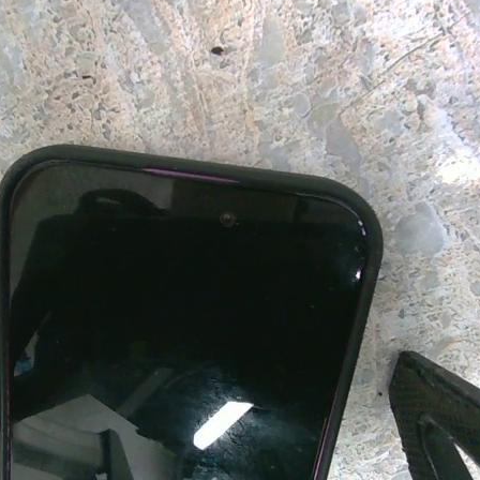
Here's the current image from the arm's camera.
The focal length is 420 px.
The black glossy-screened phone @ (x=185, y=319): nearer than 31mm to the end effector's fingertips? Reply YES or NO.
YES
